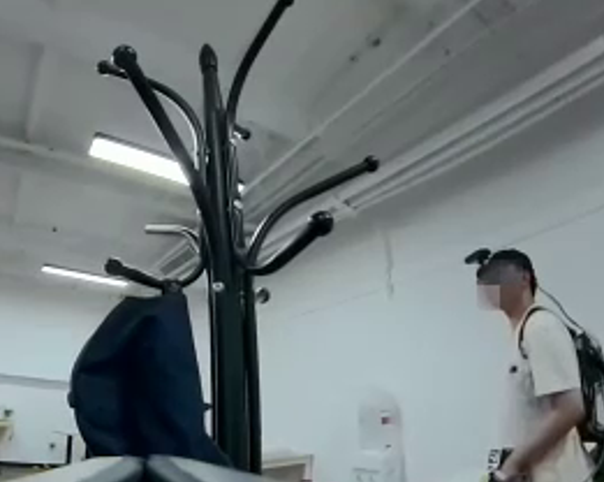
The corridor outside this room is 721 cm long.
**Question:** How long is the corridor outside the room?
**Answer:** 721 cm

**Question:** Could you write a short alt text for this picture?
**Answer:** A low-angle view of an indoor room with a black coat stand holding a dark garment and a person with a backpack standing to the right.

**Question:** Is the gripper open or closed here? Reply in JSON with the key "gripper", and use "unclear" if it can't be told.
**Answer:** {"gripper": "unclear"}

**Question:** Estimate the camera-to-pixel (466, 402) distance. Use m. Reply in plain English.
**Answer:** The estimated depth of pixel (466, 402) from the camera is 2.49 m.

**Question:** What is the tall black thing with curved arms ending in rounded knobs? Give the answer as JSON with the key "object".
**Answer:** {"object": "coat rack"}

